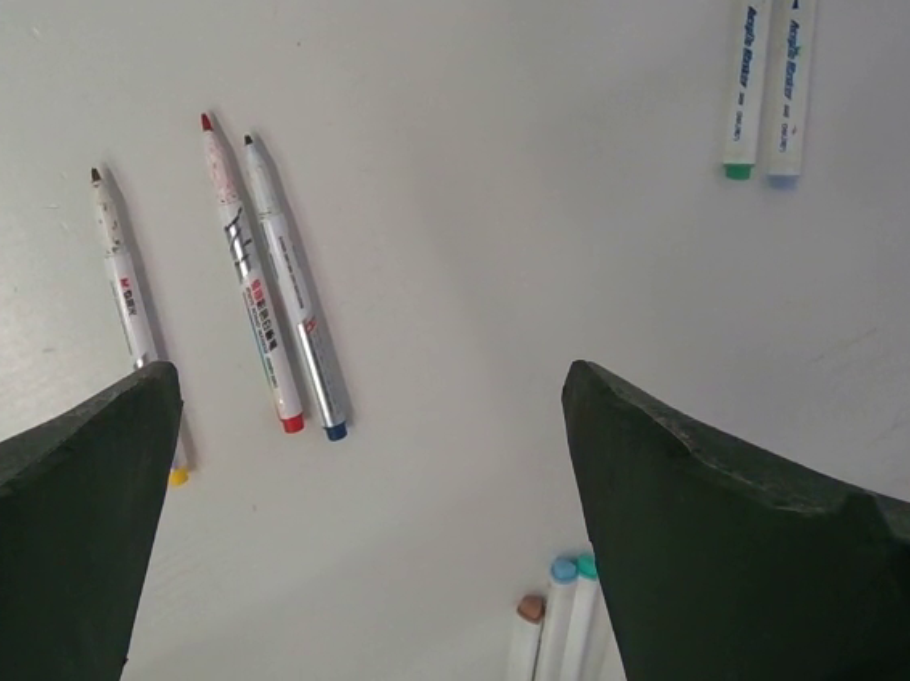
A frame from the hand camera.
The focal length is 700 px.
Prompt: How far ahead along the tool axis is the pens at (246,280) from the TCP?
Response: 10.0 cm

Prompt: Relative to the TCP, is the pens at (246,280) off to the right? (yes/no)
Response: no

